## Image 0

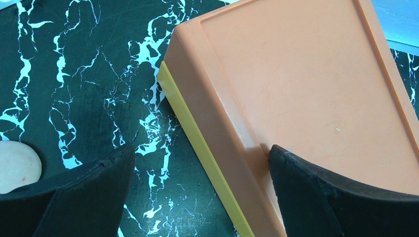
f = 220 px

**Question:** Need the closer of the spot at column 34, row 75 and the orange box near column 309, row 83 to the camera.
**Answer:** the orange box near column 309, row 83

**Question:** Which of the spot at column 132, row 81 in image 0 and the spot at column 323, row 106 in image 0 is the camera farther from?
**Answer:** the spot at column 132, row 81 in image 0

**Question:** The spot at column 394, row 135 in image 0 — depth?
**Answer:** about 0.187 m

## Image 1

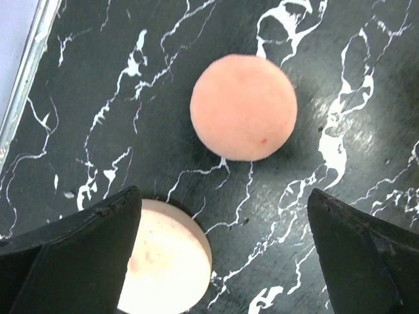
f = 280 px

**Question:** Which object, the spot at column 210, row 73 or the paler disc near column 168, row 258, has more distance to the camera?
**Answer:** the paler disc near column 168, row 258

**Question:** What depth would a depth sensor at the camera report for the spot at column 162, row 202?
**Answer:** about 0.190 m

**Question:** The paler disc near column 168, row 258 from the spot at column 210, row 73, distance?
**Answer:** about 0.121 m

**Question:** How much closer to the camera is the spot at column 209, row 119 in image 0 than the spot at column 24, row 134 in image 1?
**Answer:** 0.032 m

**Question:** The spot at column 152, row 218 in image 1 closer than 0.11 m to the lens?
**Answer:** no

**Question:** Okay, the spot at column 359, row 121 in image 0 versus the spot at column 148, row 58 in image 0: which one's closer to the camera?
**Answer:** the spot at column 359, row 121 in image 0

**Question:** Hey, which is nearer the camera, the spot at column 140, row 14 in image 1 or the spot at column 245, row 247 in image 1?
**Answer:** the spot at column 140, row 14 in image 1

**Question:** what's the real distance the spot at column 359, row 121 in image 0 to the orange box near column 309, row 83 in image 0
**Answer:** about 0.055 m

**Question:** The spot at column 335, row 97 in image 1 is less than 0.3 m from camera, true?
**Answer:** yes

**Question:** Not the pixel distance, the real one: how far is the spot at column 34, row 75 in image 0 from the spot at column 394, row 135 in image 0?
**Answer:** about 0.350 m

